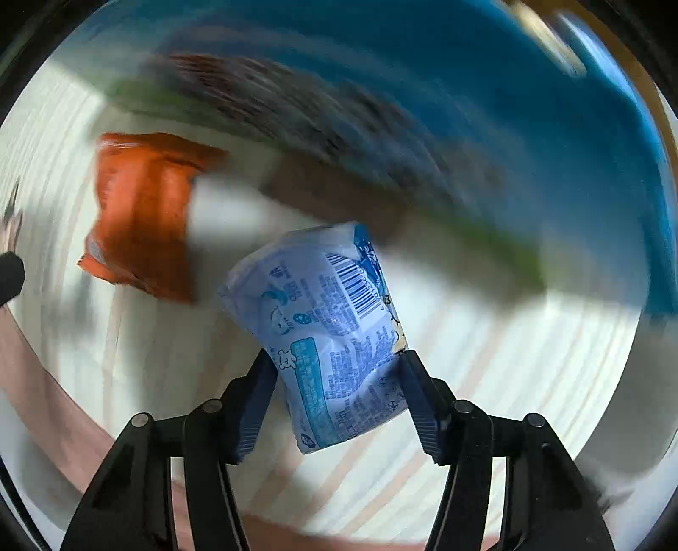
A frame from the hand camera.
Operator: How wide is the pale blue crinkly snack packet at (x=326, y=331), so I know how far to open the claw?
Robot: 0.052 m
